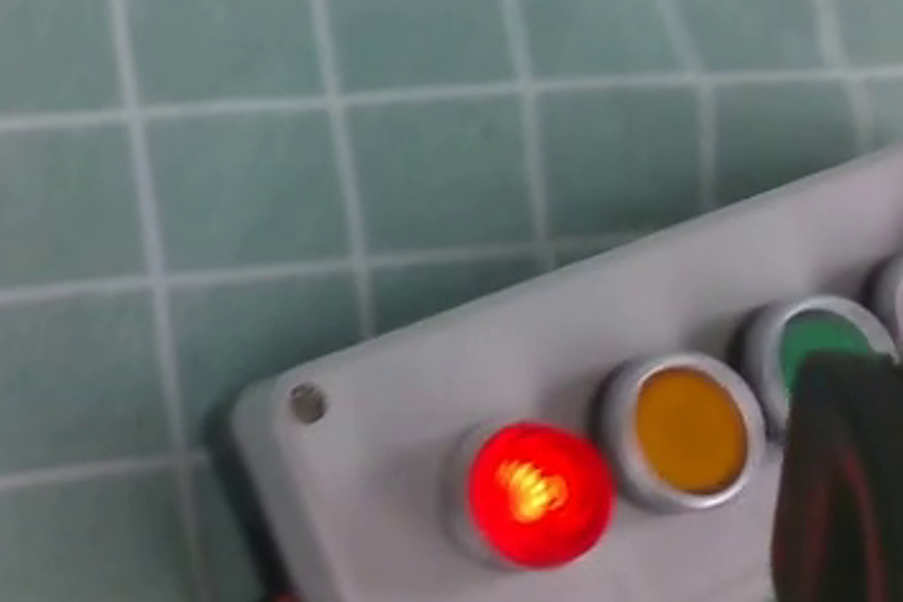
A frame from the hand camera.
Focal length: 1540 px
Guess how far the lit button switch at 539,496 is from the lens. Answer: 26 centimeters
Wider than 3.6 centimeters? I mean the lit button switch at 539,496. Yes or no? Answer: no
